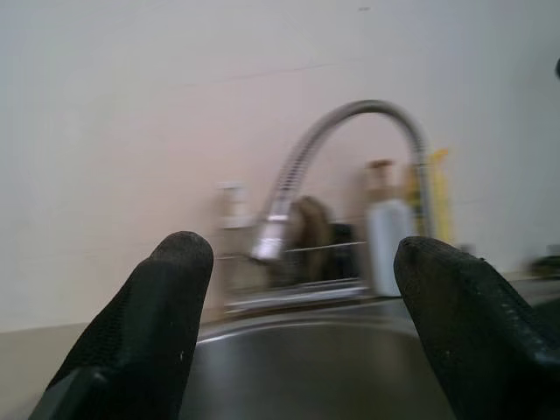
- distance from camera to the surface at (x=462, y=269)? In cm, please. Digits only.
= 7.4
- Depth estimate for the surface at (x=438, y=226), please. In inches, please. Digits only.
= 20.9
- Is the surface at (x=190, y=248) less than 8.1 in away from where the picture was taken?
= Yes
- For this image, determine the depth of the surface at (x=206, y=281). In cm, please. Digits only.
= 10.0
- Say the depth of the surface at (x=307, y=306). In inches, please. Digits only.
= 20.6
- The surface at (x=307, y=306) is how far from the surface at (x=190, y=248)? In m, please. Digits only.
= 0.454
